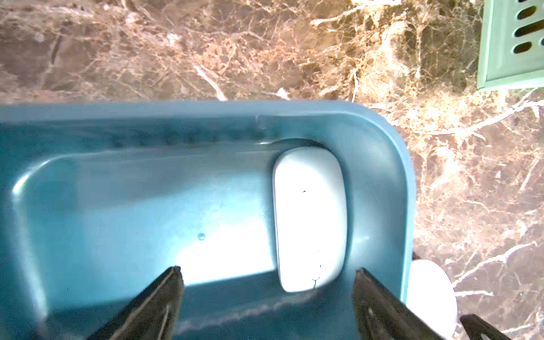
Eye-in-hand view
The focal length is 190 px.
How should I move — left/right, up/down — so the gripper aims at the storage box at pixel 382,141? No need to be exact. 0.06 m to the right, 0.06 m up
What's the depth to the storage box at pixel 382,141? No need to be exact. 0.10 m
